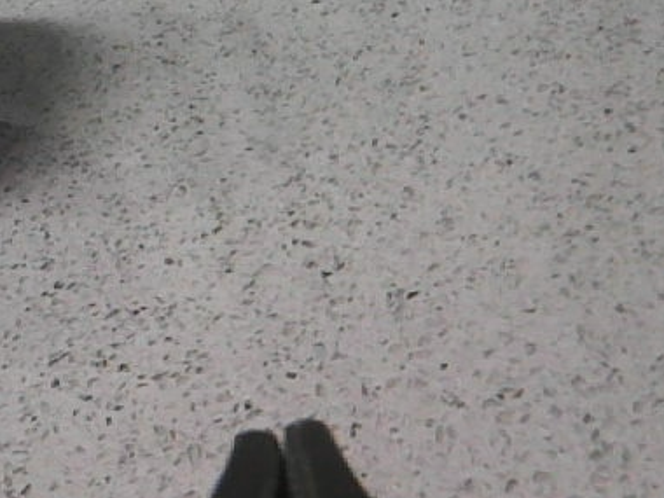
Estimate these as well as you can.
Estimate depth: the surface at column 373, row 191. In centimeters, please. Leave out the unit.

23.1

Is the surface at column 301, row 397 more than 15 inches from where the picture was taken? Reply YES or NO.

NO

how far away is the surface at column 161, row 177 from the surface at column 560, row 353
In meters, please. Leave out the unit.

0.128

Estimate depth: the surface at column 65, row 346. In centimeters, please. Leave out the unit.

21.6

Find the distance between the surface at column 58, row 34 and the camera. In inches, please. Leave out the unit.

12.7

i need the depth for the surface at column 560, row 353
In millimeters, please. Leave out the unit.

186

